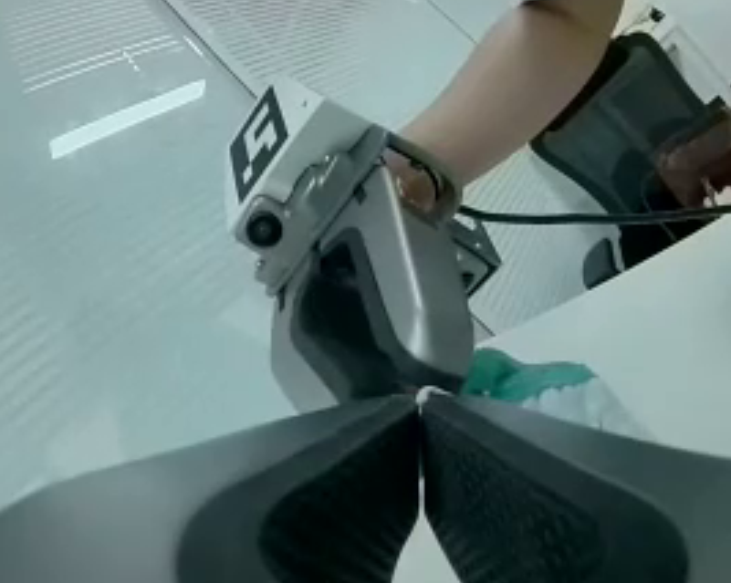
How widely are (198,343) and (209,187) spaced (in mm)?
260

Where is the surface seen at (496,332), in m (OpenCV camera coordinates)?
(0.262, 0.089, 0.819)

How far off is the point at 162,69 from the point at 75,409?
61.1cm

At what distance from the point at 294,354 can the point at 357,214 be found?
2.51 inches

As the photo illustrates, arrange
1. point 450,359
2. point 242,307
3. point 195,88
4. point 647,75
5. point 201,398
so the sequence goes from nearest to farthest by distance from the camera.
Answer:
point 450,359, point 201,398, point 242,307, point 195,88, point 647,75

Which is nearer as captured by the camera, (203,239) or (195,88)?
(203,239)

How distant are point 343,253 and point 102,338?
1.643ft

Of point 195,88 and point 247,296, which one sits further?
point 195,88

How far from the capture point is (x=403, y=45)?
112.9cm

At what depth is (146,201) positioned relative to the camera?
0.616 m

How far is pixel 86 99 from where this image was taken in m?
0.613

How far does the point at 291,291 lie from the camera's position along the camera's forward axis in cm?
19.9

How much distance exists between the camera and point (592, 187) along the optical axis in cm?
108.2

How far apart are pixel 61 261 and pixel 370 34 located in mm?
1008

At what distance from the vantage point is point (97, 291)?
1.789 ft

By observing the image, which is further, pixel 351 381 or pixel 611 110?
pixel 611 110

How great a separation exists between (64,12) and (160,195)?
48.5 cm

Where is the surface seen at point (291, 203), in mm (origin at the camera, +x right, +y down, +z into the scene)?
(-37, -42, 200)

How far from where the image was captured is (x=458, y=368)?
11.5cm

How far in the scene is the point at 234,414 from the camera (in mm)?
577

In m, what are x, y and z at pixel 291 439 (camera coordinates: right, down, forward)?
(-0.015, 0.031, 0.087)

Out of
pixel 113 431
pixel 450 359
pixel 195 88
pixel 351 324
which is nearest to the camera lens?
pixel 450 359

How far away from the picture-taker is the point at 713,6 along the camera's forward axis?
141.8cm
